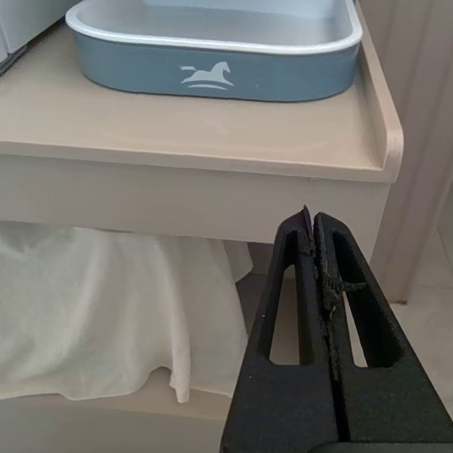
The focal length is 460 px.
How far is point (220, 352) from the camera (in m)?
0.76
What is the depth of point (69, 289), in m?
0.66
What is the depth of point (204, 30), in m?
0.65
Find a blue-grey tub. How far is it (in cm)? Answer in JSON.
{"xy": [240, 49], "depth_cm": 45.9}
